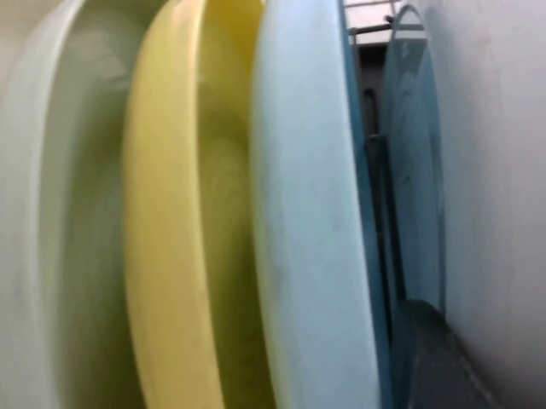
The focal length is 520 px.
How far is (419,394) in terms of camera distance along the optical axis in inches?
2.99

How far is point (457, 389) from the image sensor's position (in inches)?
3.04

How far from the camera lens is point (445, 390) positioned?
0.077m

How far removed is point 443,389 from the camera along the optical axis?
0.254ft

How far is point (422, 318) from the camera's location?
0.337 ft

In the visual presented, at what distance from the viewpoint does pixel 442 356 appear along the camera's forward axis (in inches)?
3.44
